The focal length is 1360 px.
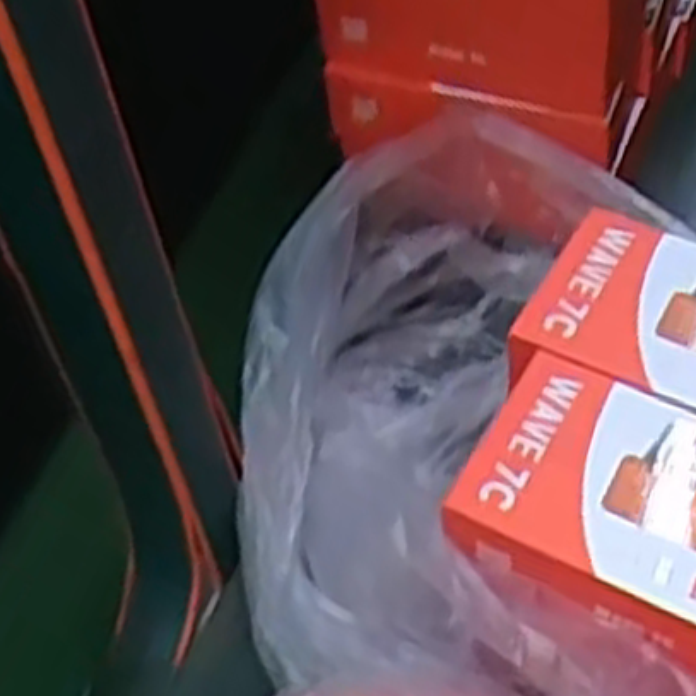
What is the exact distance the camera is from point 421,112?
2.889 ft

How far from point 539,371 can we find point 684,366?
0.216ft

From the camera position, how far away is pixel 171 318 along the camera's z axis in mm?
618

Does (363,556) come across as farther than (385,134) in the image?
No

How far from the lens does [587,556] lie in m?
0.554

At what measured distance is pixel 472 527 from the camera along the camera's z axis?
1.896 feet

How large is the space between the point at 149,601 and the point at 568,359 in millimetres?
267

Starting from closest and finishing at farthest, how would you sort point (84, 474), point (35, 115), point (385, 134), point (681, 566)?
point (35, 115) → point (681, 566) → point (84, 474) → point (385, 134)

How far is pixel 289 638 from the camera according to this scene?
2.153ft

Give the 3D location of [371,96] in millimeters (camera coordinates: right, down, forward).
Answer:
(16, -165, 887)

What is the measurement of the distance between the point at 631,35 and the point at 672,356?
1.231 ft

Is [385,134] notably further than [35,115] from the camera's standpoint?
Yes

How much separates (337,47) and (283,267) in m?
0.225

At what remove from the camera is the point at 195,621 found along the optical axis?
741 mm

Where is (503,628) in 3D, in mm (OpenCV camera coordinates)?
(66, 119, 579)

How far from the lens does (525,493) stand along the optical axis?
58.0 centimetres

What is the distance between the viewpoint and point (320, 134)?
35.35 inches

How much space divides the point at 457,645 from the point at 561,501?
0.089 meters

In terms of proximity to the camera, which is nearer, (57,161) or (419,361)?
(57,161)

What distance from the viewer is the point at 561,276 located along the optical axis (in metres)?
0.648

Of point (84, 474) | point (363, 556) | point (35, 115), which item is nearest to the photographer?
point (35, 115)

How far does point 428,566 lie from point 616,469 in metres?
0.094

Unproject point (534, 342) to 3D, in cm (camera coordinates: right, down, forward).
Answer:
(8.6, -0.2, 62.6)
